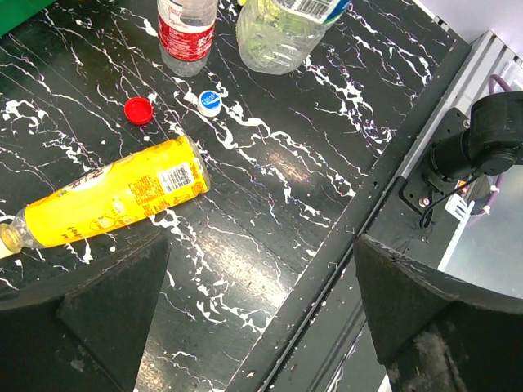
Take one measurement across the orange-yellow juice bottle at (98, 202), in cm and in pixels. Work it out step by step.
Physical size ≈ 6.0 cm
Edges: (87, 175), (110, 230)
Size in the image = sqrt((110 - 87)^2 + (230 - 175)^2) = 60 px
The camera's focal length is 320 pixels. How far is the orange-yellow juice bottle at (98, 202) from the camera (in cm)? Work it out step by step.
Depth = focal length * physical size / size in the image = 320 * 6.0 / 60 = 32.0 cm
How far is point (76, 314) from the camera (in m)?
0.08
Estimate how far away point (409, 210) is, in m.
0.47
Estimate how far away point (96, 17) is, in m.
0.41
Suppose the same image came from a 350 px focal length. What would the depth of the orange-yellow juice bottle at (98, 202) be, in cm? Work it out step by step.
Depth = focal length * physical size / size in the image = 350 * 6.0 / 60 = 35.0 cm
